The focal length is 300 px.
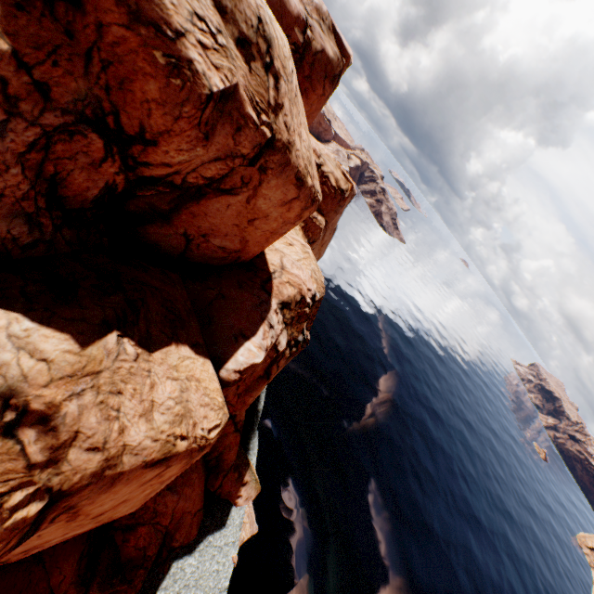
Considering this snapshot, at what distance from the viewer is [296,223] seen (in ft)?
69.0

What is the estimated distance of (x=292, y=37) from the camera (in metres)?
17.3

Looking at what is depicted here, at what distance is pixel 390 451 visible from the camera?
4844cm

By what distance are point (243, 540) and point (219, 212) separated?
90.6 feet

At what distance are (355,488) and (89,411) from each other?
38720 mm

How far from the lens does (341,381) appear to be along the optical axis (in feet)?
161

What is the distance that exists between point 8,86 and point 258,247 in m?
14.1

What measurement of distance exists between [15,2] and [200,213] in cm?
955

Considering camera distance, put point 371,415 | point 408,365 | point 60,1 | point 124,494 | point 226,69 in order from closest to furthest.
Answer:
point 60,1, point 226,69, point 124,494, point 371,415, point 408,365

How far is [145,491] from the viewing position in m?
14.0

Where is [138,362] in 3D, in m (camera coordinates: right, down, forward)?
(-6.24, 2.58, 11.72)

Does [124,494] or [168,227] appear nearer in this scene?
[124,494]

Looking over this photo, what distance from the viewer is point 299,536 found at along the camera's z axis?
98.3 ft

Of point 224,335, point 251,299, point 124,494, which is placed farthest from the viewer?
point 251,299

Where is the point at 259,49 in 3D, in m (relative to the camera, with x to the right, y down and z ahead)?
(-1.60, -10.50, 12.61)

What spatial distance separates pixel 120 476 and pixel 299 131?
18.5 metres

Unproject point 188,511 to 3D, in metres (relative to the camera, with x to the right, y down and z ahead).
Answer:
(-7.55, 15.01, 20.75)

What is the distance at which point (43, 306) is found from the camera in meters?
9.05

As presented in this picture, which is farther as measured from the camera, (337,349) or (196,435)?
(337,349)

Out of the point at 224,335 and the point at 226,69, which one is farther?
the point at 224,335

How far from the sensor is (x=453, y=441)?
67.4 meters

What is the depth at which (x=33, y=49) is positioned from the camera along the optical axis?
7723 millimetres

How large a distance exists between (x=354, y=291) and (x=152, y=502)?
60724 millimetres
